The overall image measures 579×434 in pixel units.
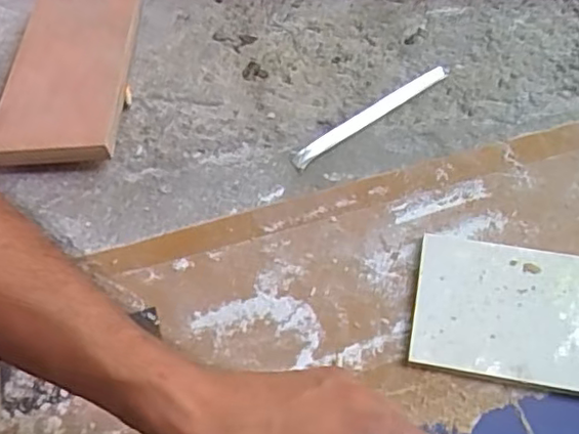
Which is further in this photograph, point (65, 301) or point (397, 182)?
point (397, 182)

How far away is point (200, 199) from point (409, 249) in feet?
0.584

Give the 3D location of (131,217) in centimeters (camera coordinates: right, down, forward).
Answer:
(-12.9, 0.0, 53.5)

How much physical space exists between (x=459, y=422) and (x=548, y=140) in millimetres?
251

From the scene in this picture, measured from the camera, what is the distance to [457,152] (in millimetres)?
541

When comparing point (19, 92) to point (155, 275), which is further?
point (19, 92)

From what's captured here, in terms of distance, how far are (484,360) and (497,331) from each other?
2.3cm

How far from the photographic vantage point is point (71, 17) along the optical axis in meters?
0.630

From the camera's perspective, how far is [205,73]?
1.996ft

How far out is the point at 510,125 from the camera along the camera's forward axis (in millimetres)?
556

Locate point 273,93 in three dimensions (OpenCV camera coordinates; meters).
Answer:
(-0.015, -0.117, 0.599)

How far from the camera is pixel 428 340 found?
43.9cm

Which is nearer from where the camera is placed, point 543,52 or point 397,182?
point 397,182

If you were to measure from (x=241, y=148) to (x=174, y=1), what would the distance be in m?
0.210

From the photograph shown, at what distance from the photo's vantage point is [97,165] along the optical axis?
557mm

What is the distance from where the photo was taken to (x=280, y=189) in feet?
1.769

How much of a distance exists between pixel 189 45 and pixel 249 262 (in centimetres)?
26.0

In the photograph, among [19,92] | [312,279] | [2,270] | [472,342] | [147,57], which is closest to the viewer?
[2,270]

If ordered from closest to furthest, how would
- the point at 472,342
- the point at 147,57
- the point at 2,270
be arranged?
the point at 2,270 → the point at 472,342 → the point at 147,57

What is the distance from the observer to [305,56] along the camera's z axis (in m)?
0.622

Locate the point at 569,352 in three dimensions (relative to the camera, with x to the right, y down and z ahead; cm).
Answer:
(18.6, 9.0, 42.2)

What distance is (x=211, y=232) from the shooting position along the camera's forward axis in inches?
19.76

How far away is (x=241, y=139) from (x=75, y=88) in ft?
0.484
